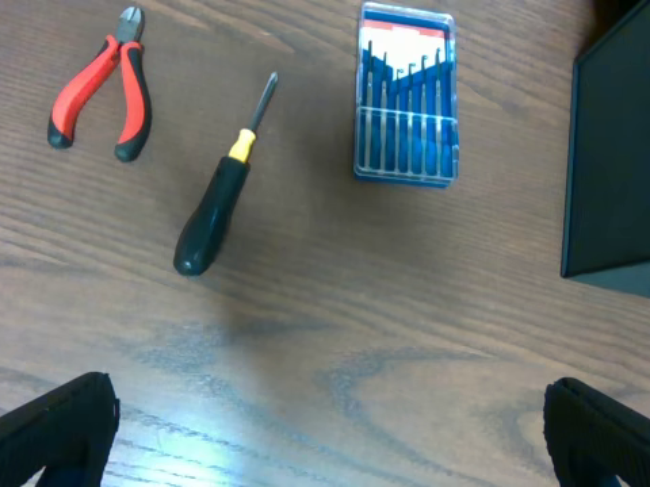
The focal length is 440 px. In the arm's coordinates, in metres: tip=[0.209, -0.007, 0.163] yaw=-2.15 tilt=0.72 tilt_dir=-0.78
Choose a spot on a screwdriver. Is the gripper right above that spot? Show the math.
Screwdriver: at (203, 232)
Spot straight below the gripper: (282, 369)
Gap right in the image ~ -0.050 m
Gap up in the image ~ 0.078 m
Image right, in the arm's axes = (cos(yaw), sin(yaw)) = (cos(-2.15), sin(-2.15)) = (-0.547, -0.837)
Image up, in the arm's axes = (-sin(yaw), cos(yaw)) = (0.837, -0.547)
Move = gap right * image right + gap up * image up = -0.050 * (-0.547, -0.837) + 0.078 * (0.837, -0.547) = (0.093, -0.001) m
New position = tip + move = (0.209, -0.007) + (0.093, -0.001) = (0.302, -0.008) m
Length of the move = sqrt(0.093**2 + (-0.001)**2) = 0.093 m
Lined up (within 0.02 m)? 0.093 >= 0.02, so no
